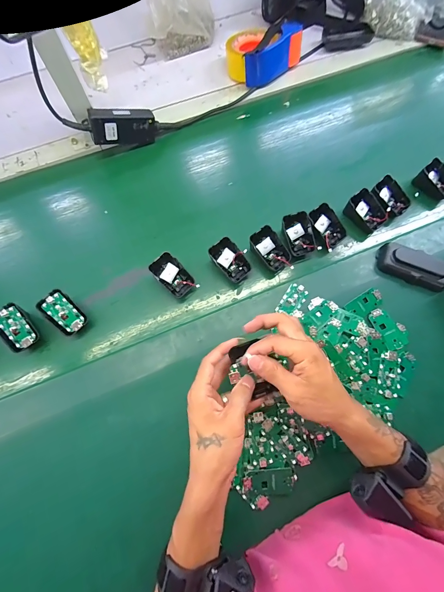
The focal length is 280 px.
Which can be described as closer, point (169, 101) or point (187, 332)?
point (187, 332)

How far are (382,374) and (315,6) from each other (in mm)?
867

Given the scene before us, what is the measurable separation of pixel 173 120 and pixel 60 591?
0.75 meters

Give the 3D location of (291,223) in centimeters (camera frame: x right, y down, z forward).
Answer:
(11.5, -12.0, 46.3)

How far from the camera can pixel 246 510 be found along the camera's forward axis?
357mm

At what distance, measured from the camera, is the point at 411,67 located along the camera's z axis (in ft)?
2.22

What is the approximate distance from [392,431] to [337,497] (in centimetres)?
12.8

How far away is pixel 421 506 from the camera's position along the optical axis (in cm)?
30.0

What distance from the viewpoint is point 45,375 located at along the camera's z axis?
421 mm

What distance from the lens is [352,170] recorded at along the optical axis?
1.812 ft

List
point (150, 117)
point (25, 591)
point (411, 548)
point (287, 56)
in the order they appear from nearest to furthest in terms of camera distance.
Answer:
point (411, 548) → point (25, 591) → point (150, 117) → point (287, 56)

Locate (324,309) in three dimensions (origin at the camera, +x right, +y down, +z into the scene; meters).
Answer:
(0.155, 0.020, 0.425)

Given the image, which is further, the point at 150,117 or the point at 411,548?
the point at 150,117

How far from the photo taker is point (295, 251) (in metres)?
0.47

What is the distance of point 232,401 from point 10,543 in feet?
1.15

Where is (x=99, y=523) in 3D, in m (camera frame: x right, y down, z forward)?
(-0.157, 0.291, 0.358)

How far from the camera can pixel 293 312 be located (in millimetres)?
430

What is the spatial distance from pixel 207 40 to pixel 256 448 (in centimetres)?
84.4

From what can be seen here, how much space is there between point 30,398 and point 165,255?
29.0cm

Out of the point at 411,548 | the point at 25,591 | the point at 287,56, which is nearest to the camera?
the point at 411,548

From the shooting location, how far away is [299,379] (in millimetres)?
294

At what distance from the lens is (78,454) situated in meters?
0.39
